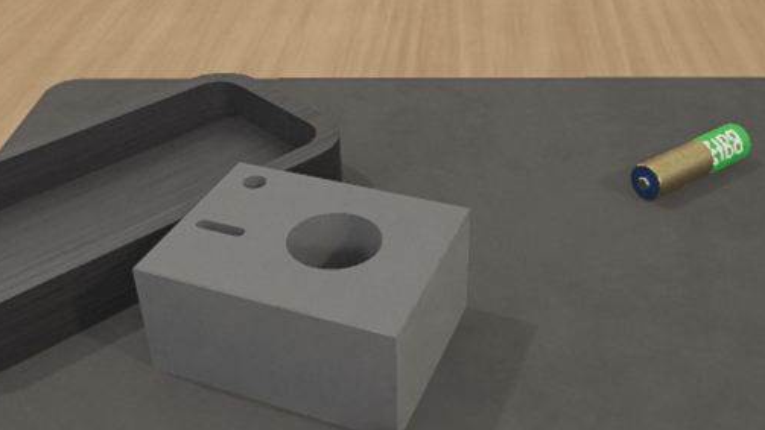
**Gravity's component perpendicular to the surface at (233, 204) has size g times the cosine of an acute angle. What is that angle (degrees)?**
0

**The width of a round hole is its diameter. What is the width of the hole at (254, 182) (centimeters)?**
0.8

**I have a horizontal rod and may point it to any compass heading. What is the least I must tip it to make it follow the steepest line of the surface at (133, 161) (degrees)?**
0

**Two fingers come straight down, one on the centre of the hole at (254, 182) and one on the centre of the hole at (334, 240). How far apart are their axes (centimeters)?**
4.1

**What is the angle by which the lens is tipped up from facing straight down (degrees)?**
56

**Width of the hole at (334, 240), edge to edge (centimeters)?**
2.8

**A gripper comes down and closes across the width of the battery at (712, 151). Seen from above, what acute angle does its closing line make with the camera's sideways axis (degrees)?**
55

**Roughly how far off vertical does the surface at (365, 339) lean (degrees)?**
0

